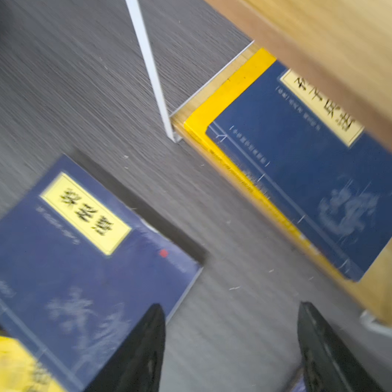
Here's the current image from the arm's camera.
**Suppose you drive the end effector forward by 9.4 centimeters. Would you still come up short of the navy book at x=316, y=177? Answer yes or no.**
yes

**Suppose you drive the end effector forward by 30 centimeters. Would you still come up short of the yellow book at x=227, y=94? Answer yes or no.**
no

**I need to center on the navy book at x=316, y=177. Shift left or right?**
right

